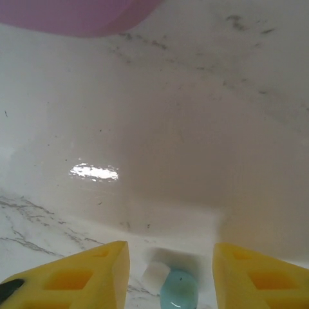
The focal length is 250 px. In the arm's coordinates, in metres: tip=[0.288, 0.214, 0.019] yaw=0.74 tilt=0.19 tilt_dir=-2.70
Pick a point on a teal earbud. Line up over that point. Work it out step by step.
Teal earbud: at (178, 291)
Going straight down, the gripper lands at: (175, 241)
Offset right in the picture: about 0.002 m
Offset up in the picture: about -0.017 m
Picture right, in the arm's axes = (cos(yaw), sin(yaw)) = (cos(0.74), sin(0.74)) = (0.738, 0.674)
Picture up, in the arm's axes = (-sin(yaw), cos(yaw)) = (-0.674, 0.738)
Move = offset right * picture right + offset up * picture up = 0.002 * (0.738, 0.674) + (-0.017) * (-0.674, 0.738) = (0.013, -0.011) m
Target = tip + move = (0.288, 0.214) + (0.013, -0.011) = (0.301, 0.203) m
Distance to move = sqrt(0.013^2 + (-0.011)^2) = 0.017 m
Lined up before moving (within 0.02 m)? 0.017 < 0.02, so yes
